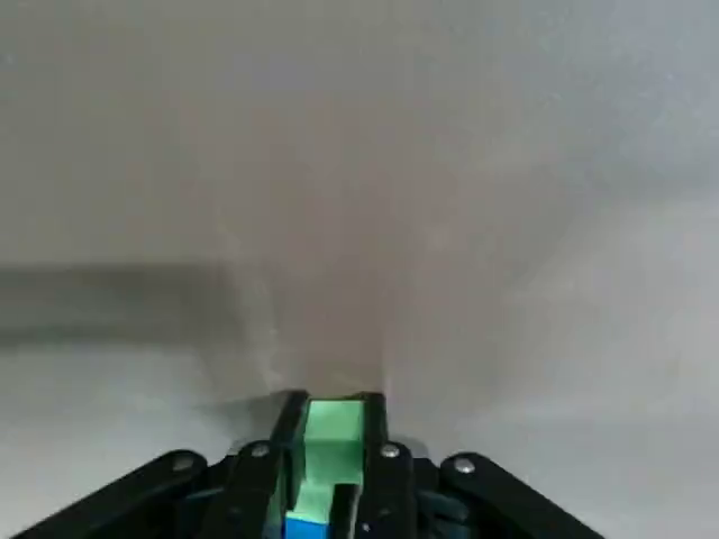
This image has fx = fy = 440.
**Length of the straight line joining the spot at x=544, y=106 and the spot at x=305, y=255 (cm)?**
8.1 cm

**How much farther from the camera is the spot at x=120, y=372 than the spot at x=435, y=473 (cm)?**
5.6 cm

**please estimate depth for the spot at x=146, y=487
Answer in cm.**
9.4 cm

**Which is closest to the camera between the spot at x=429, y=17 and the spot at x=246, y=235?**
the spot at x=429, y=17

**the depth at the spot at x=305, y=255 (cm)?**
13.9 cm

**What depth would a depth sensor at the camera report for the spot at x=544, y=106 (cm)?**
11.6 cm

